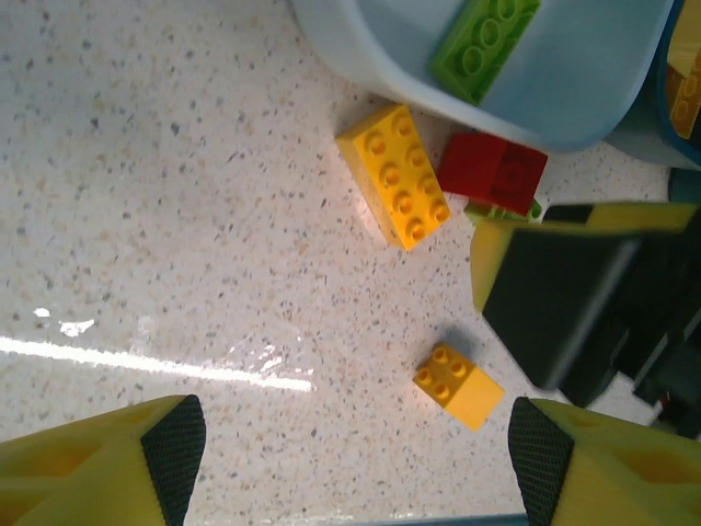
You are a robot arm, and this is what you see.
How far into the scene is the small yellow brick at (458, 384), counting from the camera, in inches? about 9.6 inches
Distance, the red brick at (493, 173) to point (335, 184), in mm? about 75 millimetres
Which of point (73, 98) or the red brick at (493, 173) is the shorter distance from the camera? point (73, 98)
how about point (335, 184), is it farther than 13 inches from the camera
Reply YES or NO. NO
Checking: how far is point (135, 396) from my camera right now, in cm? about 19.1 centimetres
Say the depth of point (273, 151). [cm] about 18.9 centimetres
